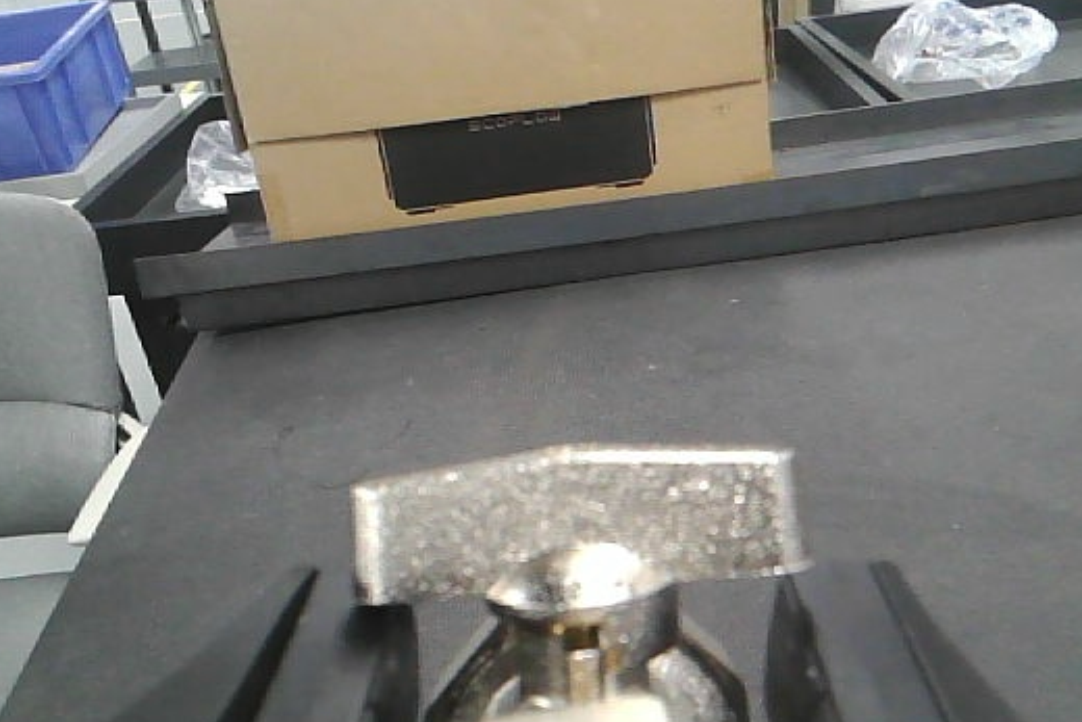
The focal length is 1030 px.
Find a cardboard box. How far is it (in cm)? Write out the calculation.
Location: (587, 71)
Edges: (242, 115), (767, 51)
Size in the image = sqrt((767 - 242)**2 + (115 - 51)**2) = 529 px
True size ~ 45.9 cm
Depth = focal length * true size / size in the image = 1030 * 45.9 / 529 = 89.4 cm
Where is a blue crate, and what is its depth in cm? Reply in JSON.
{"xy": [32, 82], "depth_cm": 141.6}
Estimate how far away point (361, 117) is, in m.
0.90
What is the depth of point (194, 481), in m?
0.76
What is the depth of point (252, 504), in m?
0.72
